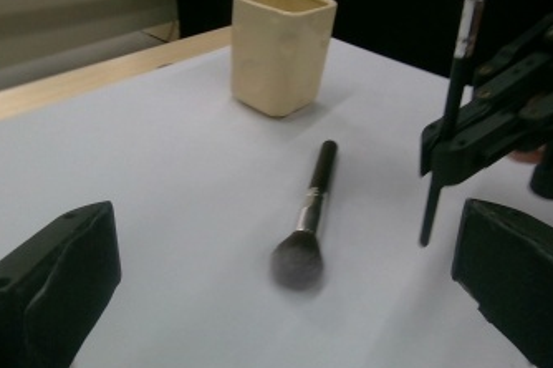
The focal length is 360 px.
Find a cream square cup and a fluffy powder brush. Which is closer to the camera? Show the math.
Cream square cup: at (282, 50), depth: about 32.9 cm
Fluffy powder brush: at (312, 214), depth: about 26.1 cm
Compare the depths: 26.1 < 32.9
Answer: fluffy powder brush
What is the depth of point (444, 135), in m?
0.160
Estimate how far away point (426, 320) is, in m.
0.225
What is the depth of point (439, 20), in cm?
81.4
